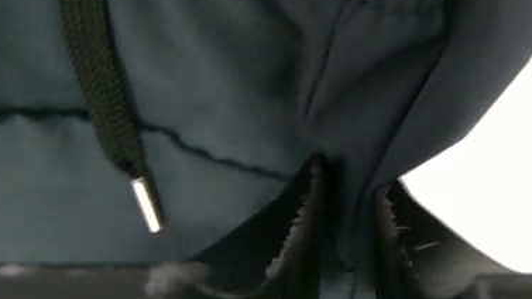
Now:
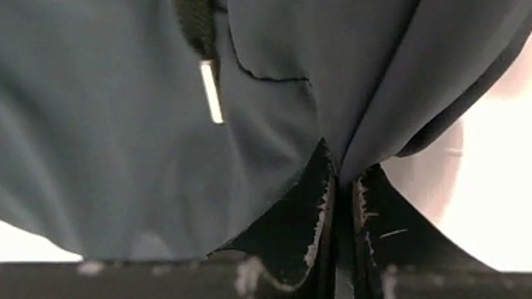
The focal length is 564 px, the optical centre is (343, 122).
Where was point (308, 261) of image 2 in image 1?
on the gripper
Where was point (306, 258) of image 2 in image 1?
on the gripper
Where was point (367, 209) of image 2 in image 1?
on the gripper
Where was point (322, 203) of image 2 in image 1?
on the gripper
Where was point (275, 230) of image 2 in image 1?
on the gripper
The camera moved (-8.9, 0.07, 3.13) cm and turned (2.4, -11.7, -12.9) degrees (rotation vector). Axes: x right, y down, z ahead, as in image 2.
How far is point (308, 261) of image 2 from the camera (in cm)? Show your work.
Same point in image 1: it moves with the camera, so can't triangulate
Depth by eye: about 8.4 cm
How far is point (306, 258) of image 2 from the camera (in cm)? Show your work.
Same point in image 1: it moves with the camera, so can't triangulate
Depth by eye: about 8.8 cm
